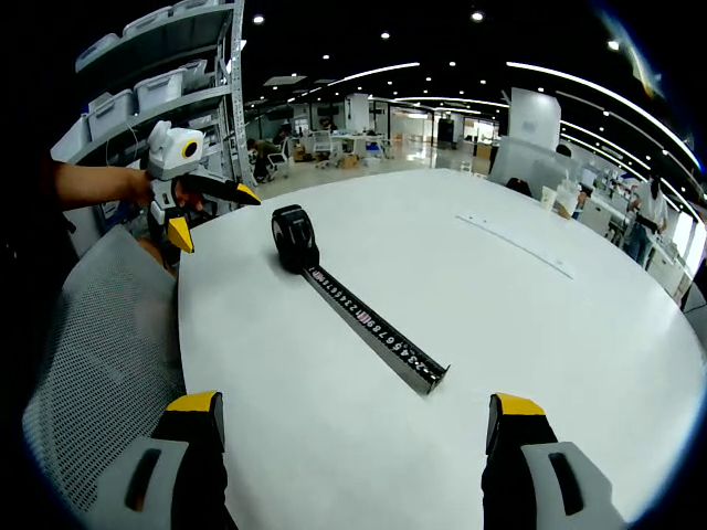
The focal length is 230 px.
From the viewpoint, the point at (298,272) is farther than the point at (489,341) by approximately 107 mm.
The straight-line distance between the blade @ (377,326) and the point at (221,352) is 172 mm.
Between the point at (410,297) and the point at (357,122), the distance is 5980 mm.
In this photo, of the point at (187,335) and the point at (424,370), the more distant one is the point at (187,335).
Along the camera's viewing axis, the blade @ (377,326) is 236 mm out.
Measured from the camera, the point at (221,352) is 217 mm away.
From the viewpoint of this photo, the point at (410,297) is 281 mm away.
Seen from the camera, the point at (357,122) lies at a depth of 4799 mm.
